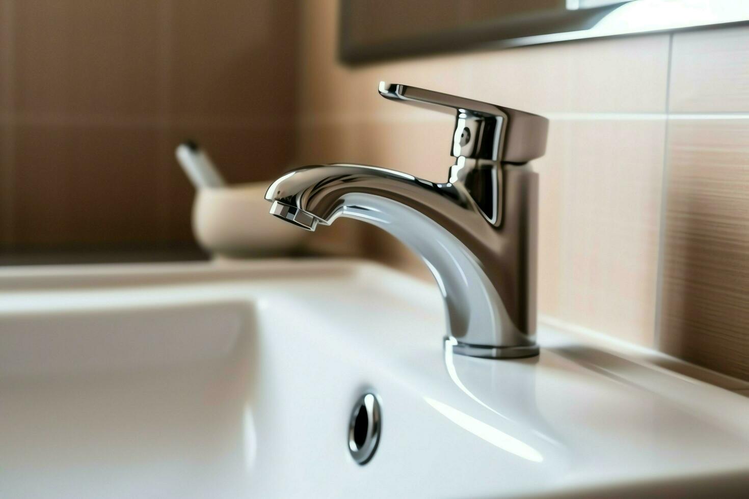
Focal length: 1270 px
The single lever handle is how far from the camera? [cm] Use a full sentence.

In this image, the depth of the single lever handle is roughly 64.3 centimetres.

Find the depth of the chrome faucet located at (449, 217). [cm] Use a full sentence.

In camera coordinates, the chrome faucet located at (449, 217) has a depth of 64.6 centimetres.

I want to know how far the spot at pixel (22, 354) is from the camera. [cm] Use a full sentence.

From the lens, the spot at pixel (22, 354) is about 78.5 centimetres away.

